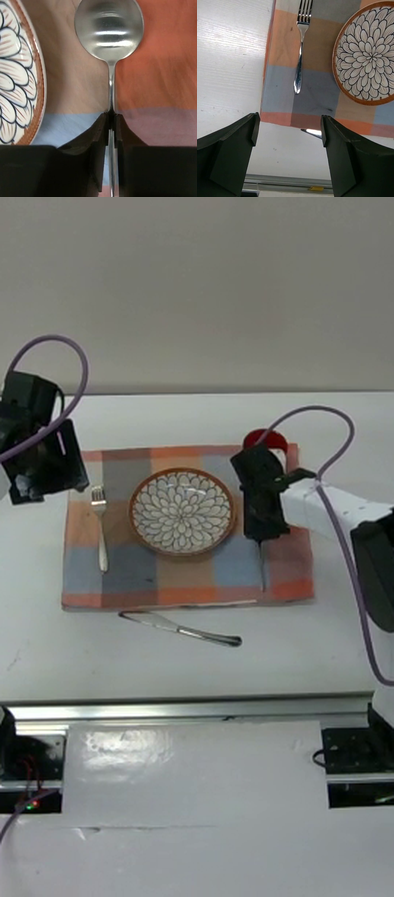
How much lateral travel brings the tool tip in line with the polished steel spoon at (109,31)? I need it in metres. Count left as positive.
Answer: 0.001
